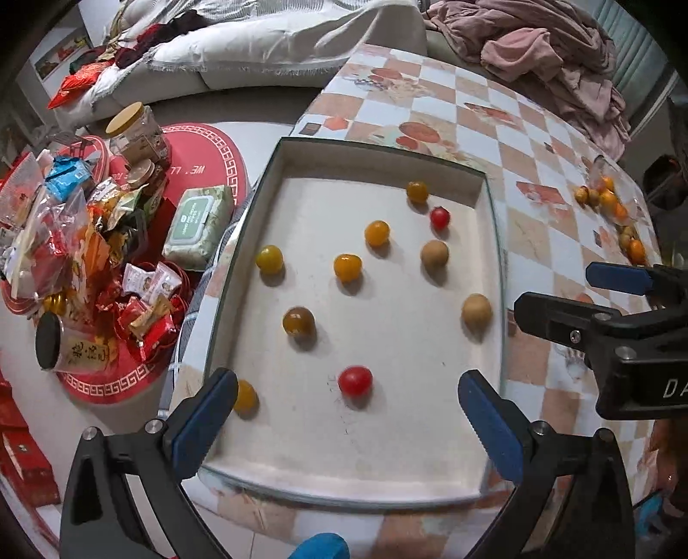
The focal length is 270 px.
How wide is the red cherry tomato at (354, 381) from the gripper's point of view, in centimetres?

2.3

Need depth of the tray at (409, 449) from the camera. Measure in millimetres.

174

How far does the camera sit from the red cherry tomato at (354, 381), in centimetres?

17.0

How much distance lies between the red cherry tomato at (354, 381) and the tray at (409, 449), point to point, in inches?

2.9

